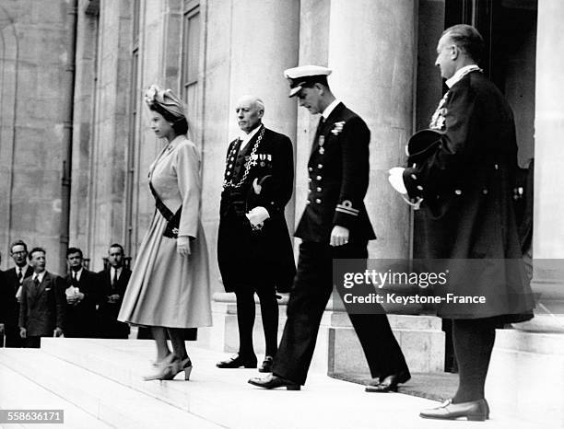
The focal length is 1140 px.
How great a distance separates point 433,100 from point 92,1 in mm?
14298

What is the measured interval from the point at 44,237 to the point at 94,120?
3821 mm

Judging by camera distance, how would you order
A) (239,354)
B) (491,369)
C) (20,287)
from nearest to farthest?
(491,369)
(239,354)
(20,287)

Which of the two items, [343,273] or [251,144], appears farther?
[251,144]

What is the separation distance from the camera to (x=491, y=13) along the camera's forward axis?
890 centimetres

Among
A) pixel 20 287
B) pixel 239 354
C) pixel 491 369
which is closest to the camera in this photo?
pixel 491 369

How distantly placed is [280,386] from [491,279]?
6.92 feet

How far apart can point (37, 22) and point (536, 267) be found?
20.2 metres

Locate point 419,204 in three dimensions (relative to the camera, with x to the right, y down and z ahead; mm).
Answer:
(661, -46, 5492)

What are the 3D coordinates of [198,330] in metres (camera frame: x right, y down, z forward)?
(-0.84, 1.17, 11.51)

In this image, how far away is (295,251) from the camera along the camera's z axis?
10.2 meters

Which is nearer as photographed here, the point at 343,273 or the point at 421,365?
the point at 343,273

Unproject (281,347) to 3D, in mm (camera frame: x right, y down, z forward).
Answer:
(-3, 789, 6777)

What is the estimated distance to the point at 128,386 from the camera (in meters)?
8.00

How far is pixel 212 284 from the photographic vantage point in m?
11.8

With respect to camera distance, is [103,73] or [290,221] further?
[103,73]

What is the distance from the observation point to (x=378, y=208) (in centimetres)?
891

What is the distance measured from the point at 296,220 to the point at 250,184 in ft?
7.30

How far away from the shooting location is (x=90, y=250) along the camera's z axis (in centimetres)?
2044

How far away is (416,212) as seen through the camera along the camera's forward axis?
954 cm

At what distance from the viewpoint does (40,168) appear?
2423cm

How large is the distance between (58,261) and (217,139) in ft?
39.9

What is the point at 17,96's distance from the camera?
2450 centimetres
